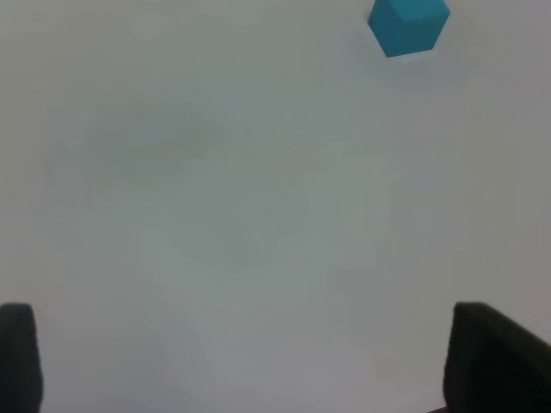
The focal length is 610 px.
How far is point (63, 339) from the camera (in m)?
0.326
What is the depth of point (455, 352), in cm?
11.1
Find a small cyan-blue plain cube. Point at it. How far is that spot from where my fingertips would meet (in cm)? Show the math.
Where the fingertips would meet: at (248, 323), depth ≈ 12.4 cm
Small cyan-blue plain cube: at (409, 15), depth ≈ 43.7 cm
Forward = object depth - fingertip depth = 43.7 - 12.4 = 31.3 cm
Right of the fingertips ≈ 12.2 cm
Down from the fingertips ≈ -14.1 cm
Total distance = √(forward² + right² + down²) = √(31.3² + 12.2² + (-14.1)²) = 36.4 cm
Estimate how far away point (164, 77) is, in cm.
42.9
